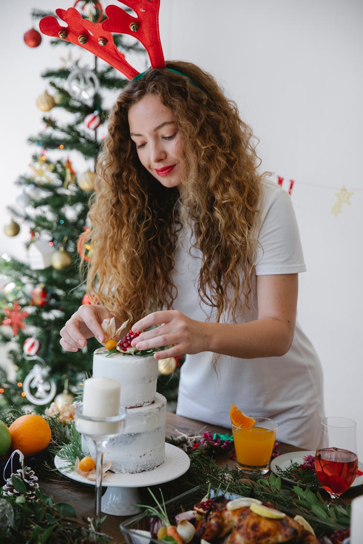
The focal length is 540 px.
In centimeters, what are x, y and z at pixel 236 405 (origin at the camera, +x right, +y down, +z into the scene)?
(17, 42, 167)

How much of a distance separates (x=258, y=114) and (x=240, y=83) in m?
0.24

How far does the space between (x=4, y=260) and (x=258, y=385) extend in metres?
1.85

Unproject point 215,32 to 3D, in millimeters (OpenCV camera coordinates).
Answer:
(213, -1497, 3344)

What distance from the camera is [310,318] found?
3.06m

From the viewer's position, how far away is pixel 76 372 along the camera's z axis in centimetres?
294

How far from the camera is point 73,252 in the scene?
2.88m

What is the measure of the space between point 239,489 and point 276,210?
2.67 ft

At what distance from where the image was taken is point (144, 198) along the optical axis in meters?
1.82

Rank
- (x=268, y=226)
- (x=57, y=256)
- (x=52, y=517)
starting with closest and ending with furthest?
(x=52, y=517) → (x=268, y=226) → (x=57, y=256)

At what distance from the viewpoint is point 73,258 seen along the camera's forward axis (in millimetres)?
2875

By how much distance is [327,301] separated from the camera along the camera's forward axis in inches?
118

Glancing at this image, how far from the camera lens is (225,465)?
126 cm

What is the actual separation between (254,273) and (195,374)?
0.41 m

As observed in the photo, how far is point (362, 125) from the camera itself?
2.81 metres

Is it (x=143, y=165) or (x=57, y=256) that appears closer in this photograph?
(x=143, y=165)

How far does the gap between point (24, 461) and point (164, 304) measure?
0.74 m

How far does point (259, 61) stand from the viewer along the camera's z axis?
3.16 meters

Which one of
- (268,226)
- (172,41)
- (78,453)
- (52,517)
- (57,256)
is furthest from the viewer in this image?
(172,41)

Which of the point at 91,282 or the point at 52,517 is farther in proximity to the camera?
the point at 91,282

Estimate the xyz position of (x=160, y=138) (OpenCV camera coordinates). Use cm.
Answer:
(-6, -39, 155)

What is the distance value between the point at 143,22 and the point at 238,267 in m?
0.78

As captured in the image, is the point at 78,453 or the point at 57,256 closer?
the point at 78,453
